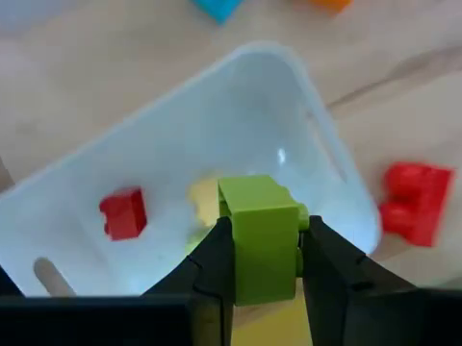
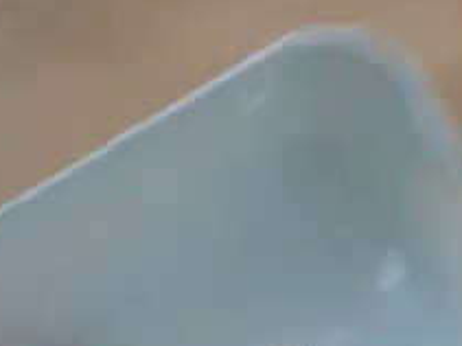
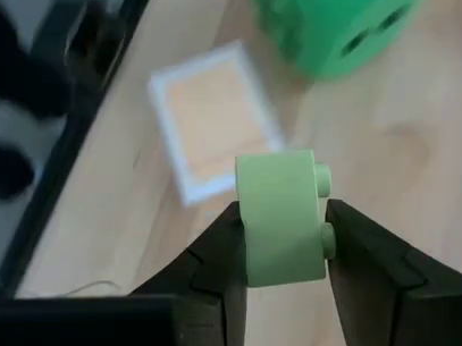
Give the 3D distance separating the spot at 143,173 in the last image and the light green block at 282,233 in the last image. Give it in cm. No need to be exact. They're about 18 cm apart.
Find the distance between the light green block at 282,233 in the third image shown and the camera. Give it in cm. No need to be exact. Approximately 9 cm.
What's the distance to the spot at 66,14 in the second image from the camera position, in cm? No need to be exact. About 25 cm from the camera.
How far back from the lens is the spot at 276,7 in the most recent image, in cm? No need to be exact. That's 20 cm.
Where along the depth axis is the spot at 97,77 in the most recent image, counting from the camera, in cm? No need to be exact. The camera is 26 cm from the spot at 97,77 in the most recent image.
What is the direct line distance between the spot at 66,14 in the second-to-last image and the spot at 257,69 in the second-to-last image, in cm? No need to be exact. 10 cm or so.
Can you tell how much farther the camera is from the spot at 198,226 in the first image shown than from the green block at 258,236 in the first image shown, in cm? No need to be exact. Close to 16 cm.
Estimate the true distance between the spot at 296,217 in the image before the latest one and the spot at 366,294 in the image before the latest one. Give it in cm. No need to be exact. About 4 cm apart.
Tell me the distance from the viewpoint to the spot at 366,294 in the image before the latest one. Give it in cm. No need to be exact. I'd say 24 cm.
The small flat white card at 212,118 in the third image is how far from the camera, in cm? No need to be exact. Close to 23 cm.
